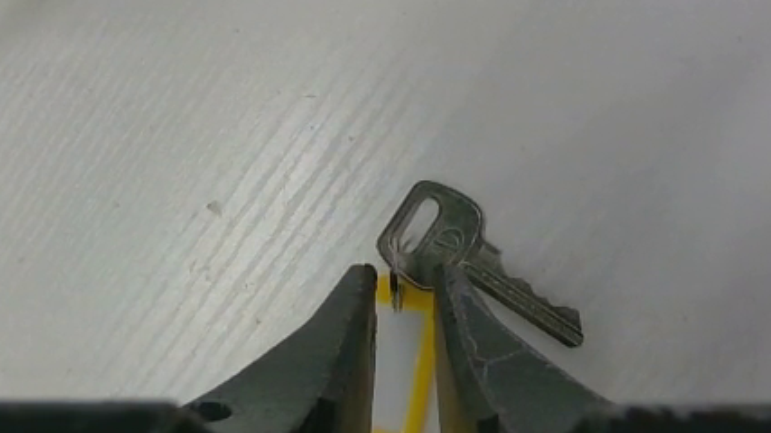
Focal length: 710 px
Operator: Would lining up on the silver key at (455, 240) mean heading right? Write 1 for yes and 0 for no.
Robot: 1
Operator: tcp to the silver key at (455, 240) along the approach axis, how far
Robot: 1.6 centimetres or so.
